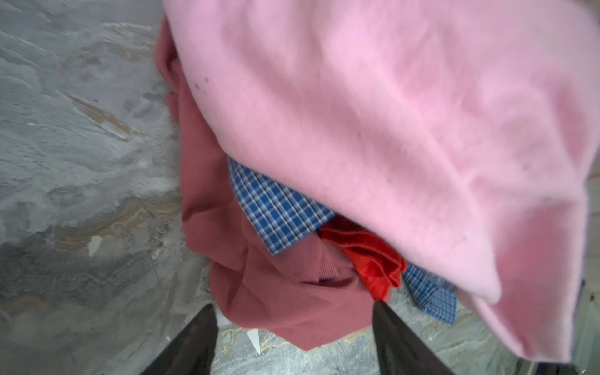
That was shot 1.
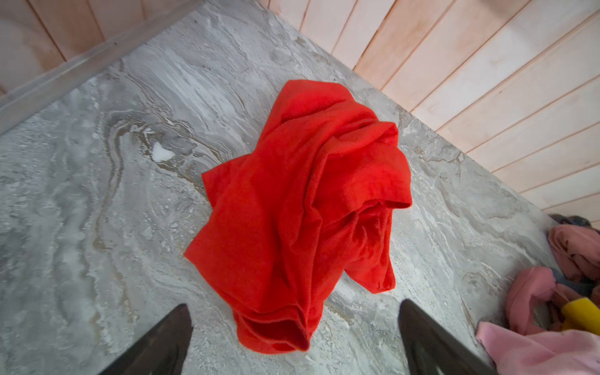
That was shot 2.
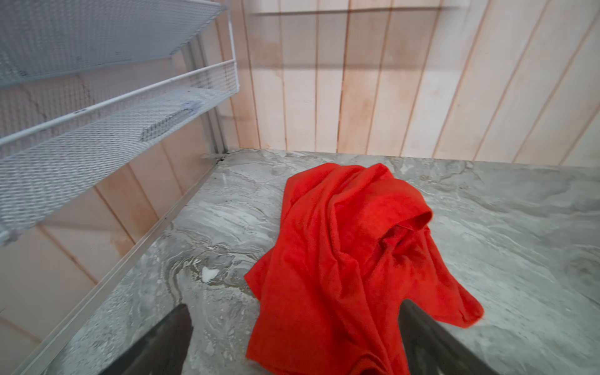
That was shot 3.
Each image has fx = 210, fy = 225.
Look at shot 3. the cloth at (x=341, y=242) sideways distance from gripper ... 4.7 cm right
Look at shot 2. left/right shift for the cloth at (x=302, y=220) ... 0.8 cm right
